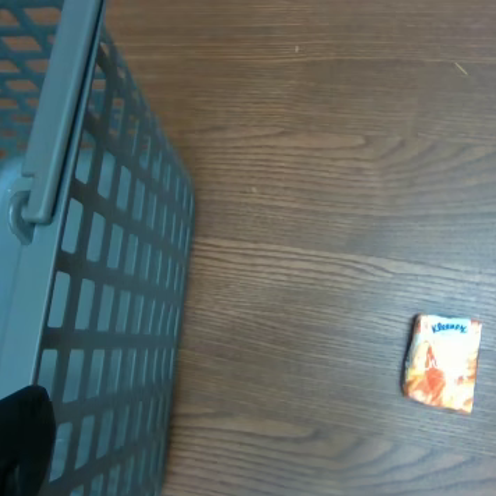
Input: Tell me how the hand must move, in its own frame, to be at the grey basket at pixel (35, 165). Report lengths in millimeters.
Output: In the end effector's own frame, reaching the grey basket at pixel (35, 165) takes a move of 103 millimeters to the left, 23 millimeters up and 112 millimeters forward.
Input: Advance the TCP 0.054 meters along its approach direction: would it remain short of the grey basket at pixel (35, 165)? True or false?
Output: True.
